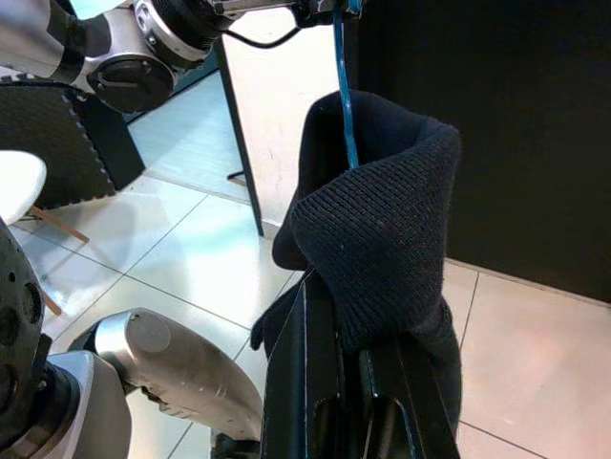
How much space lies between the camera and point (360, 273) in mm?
71

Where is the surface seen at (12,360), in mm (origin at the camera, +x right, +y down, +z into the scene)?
(-174, 81, 223)

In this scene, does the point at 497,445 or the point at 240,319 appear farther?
the point at 240,319

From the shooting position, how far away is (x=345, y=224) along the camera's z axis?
0.228 ft

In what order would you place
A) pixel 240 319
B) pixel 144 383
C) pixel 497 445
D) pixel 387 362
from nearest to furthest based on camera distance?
pixel 387 362
pixel 144 383
pixel 497 445
pixel 240 319

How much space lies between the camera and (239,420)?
1.626 feet

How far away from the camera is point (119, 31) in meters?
0.30

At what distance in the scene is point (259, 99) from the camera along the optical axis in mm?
980

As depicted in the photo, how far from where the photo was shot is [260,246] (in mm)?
1336

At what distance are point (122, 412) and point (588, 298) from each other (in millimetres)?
1082

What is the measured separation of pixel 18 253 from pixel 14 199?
3.179 feet

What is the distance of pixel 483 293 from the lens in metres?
1.04

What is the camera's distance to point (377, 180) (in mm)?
73

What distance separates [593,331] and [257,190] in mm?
973

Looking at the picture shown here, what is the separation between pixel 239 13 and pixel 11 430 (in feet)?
1.07

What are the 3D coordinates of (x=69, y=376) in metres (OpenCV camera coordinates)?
(-0.193, 0.124, 0.305)

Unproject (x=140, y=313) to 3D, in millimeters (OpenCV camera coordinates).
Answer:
(-171, 93, 390)

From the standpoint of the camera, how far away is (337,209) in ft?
0.23

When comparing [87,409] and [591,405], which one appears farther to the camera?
[591,405]

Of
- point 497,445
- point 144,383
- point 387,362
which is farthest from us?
point 497,445

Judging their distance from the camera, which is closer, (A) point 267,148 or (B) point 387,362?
(B) point 387,362

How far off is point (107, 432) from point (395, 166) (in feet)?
1.12

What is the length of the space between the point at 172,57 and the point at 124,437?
0.32 m
